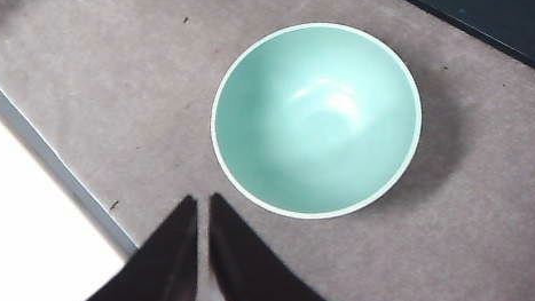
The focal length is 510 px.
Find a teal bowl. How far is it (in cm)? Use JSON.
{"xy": [317, 107], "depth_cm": 35.0}
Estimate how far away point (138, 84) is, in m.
0.42
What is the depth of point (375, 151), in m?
0.31
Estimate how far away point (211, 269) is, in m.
0.11
